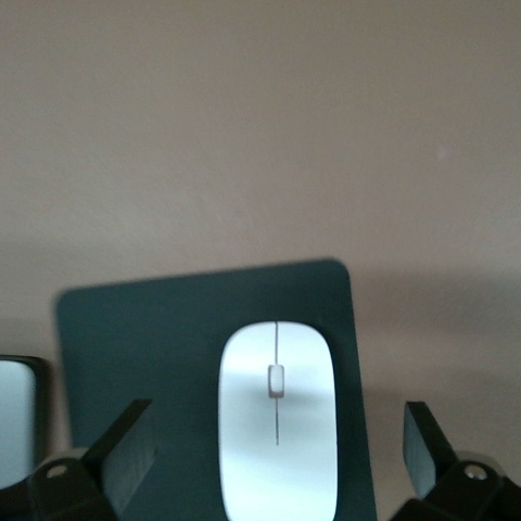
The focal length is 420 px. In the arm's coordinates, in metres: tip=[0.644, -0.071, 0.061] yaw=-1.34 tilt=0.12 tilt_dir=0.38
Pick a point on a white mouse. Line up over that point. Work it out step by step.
White mouse: at (278, 418)
Spot straight below the gripper: (285, 400)
Error right in the image ≈ -0.004 m
Error up in the image ≈ -0.008 m
Image right, in the arm's axes = (cos(yaw), sin(yaw)) = (cos(-1.34), sin(-1.34)) = (0.229, -0.973)
Image up, in the arm's axes = (-sin(yaw), cos(yaw)) = (0.973, 0.229)
Move = error right × image right + error up × image up = -0.004 × (0.229, -0.973) + (-0.008) × (0.973, 0.229) = (-0.009, 0.002) m
New position = tip + move = (0.644, -0.071) + (-0.009, 0.002) = (0.635, -0.069) m
Distance to move = √((-0.009)² + 0.002²) = 0.009 m
Lined up to begin with (within 0.02 m)? 0.009 < 0.02, so yes
